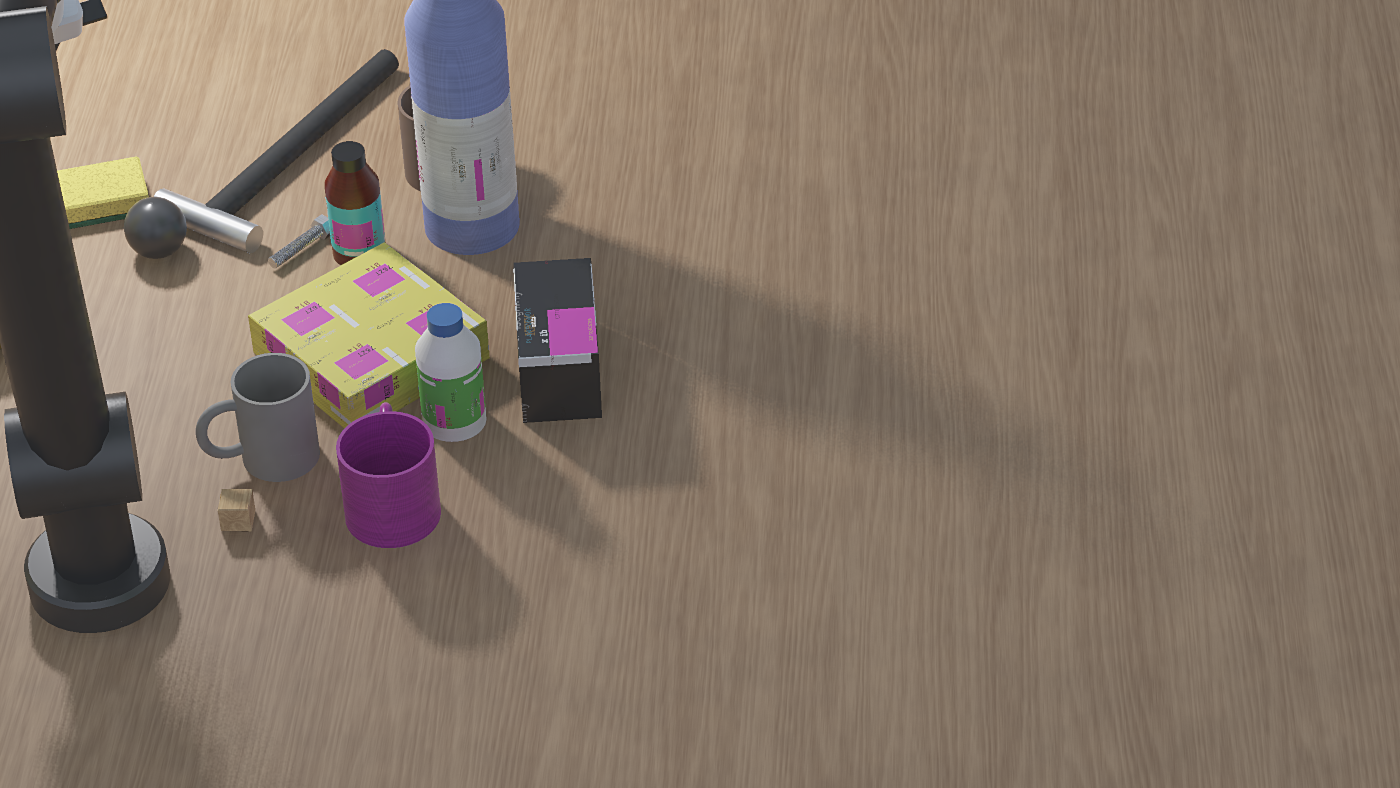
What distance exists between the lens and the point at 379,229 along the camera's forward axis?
290.6 cm

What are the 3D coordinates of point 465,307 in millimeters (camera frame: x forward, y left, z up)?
(2808, 206, 76)

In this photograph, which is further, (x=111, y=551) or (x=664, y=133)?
(x=664, y=133)

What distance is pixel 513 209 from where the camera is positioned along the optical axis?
293.3 cm

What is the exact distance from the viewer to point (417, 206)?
298.7 cm

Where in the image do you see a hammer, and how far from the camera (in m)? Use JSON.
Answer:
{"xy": [277, 160], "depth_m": 3.008}

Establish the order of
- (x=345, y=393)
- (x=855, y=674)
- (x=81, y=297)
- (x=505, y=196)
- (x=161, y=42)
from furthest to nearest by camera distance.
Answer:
(x=161, y=42)
(x=505, y=196)
(x=345, y=393)
(x=855, y=674)
(x=81, y=297)

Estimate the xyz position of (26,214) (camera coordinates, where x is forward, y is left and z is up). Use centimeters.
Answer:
(223.2, 46.9, 12.5)

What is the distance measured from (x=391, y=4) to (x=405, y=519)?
2.564 feet

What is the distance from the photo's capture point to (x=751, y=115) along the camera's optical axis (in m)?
3.082

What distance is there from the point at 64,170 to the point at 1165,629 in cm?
113.1

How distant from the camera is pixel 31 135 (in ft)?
7.078

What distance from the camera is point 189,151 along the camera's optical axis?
10.028ft

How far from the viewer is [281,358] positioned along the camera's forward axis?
2.702m

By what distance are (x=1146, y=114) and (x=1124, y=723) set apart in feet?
2.589

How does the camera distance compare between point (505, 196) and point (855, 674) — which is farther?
point (505, 196)

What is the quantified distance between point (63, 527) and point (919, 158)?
3.035 feet

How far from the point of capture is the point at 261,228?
115.67 inches

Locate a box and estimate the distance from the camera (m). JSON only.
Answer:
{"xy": [359, 332], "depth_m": 2.786}
